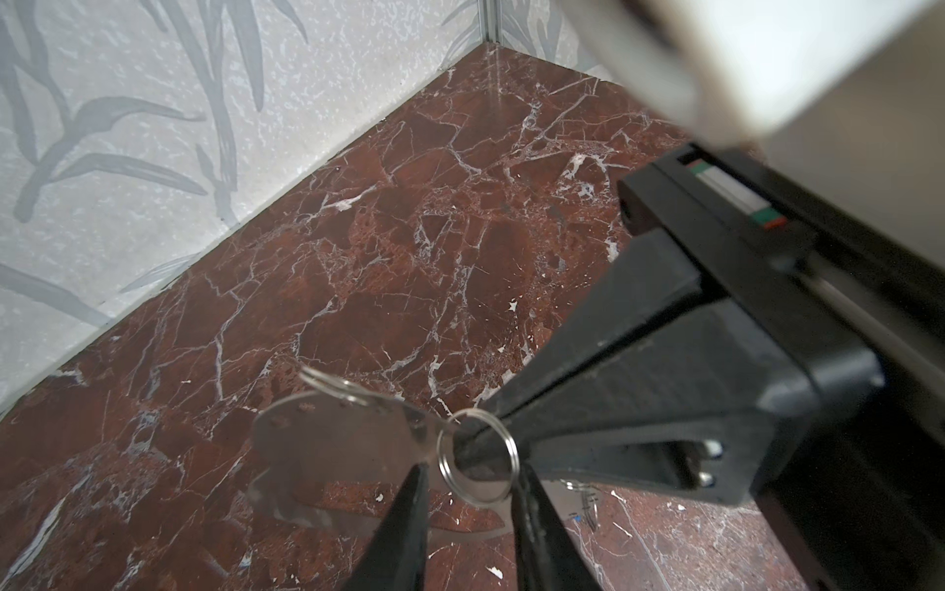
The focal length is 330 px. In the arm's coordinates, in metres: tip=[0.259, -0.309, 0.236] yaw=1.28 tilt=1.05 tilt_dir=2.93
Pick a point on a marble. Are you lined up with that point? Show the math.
Marble: at (411, 272)
Where the gripper would land, going straight down: (504, 510)
Offset right in the image ≈ -0.099 m
Offset up in the image ≈ 0.240 m
Image right, in the arm's axes = (cos(yaw), sin(yaw)) = (cos(1.28), sin(1.28)) = (0.287, 0.958)
Image up, in the arm's axes = (-sin(yaw), cos(yaw)) = (-0.958, 0.287)
Move = offset right × image right + offset up × image up = -0.099 × (0.287, 0.958) + 0.240 × (-0.958, 0.287) = (-0.258, -0.026) m
New position = tip + move = (0.259, -0.309) + (-0.258, -0.026) = (0.001, -0.335) m
Distance to move = √((-0.258)² + (-0.026)²) = 0.259 m
Lined up (within 0.02 m)? 0.259 ≥ 0.02, so no
